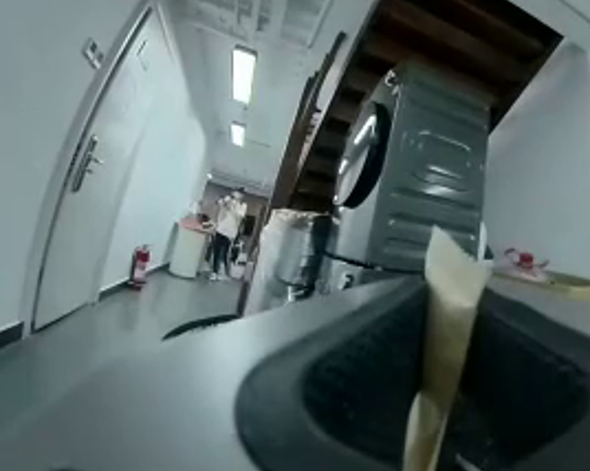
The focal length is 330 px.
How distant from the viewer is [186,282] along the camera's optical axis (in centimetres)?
451.5

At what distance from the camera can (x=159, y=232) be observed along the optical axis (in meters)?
4.131

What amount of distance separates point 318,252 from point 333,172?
855 mm

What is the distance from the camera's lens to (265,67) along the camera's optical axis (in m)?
2.985

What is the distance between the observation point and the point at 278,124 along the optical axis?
4.230 m

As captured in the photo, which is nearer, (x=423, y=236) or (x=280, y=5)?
(x=423, y=236)

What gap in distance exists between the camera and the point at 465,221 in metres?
1.207

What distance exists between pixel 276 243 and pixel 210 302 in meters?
2.139

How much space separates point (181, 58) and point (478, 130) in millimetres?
2597

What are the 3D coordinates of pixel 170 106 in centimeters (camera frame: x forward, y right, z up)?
(303.7, -118.2, 107.4)

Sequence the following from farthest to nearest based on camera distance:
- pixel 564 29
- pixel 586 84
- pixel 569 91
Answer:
pixel 569 91, pixel 586 84, pixel 564 29

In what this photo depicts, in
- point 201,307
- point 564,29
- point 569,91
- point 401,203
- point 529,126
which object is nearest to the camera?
point 401,203

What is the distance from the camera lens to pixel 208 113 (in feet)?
14.019

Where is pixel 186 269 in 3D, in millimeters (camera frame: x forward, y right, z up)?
(5034, -1492, -494)

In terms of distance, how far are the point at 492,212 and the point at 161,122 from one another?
2876 millimetres

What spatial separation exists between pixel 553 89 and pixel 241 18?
2.385m

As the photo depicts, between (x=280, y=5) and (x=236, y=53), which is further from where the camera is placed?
(x=236, y=53)

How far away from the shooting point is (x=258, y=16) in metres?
2.116

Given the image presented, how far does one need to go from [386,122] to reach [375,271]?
1.843 feet

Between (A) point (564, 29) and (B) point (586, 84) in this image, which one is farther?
(B) point (586, 84)

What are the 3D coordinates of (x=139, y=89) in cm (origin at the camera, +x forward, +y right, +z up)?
(229.7, -114.6, 92.3)

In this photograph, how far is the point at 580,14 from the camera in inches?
43.06

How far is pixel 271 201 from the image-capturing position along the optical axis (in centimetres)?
277.5
